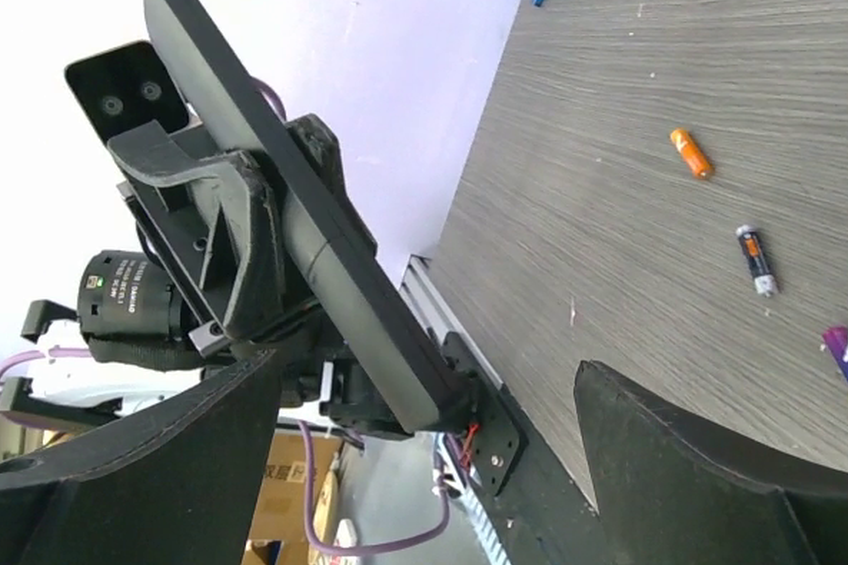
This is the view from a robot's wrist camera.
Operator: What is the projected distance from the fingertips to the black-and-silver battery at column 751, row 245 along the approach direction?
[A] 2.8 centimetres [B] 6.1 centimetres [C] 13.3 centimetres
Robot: C
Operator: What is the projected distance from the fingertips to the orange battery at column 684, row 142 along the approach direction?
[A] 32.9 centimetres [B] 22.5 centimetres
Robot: B
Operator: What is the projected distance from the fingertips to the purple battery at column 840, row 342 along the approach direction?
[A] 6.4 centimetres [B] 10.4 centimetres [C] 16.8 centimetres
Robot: A
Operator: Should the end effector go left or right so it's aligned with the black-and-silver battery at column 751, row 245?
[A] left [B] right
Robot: B
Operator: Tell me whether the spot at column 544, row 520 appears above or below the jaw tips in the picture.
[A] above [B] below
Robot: B
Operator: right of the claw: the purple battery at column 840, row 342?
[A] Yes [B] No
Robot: A
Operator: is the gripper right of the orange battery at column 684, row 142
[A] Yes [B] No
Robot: B
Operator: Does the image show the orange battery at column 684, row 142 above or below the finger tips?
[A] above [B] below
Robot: A
